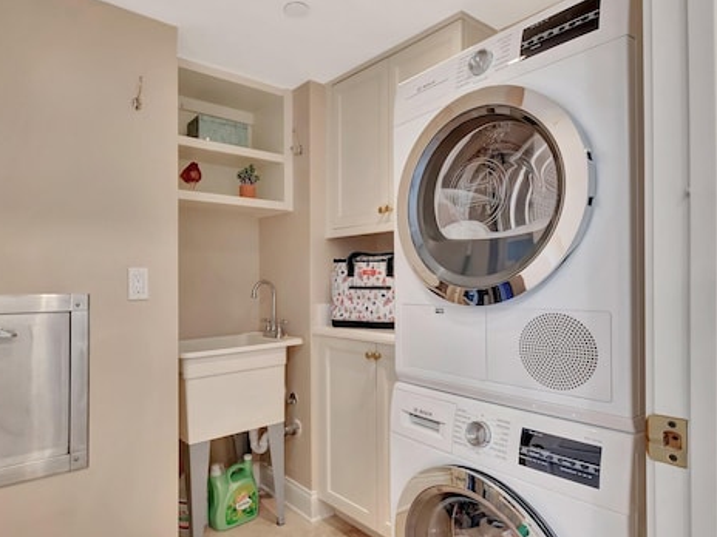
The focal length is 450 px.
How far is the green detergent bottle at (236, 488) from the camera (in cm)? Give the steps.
Edges: (249, 454), (214, 529)
Physical span ≈ 41.2 cm
Apparent span = sqrt((249 - 214)^2 + (529 - 454)^2) = 83 px
Distance = focal length * physical span / apparent span = 450 * 41.2 / 83 = 223.4 cm
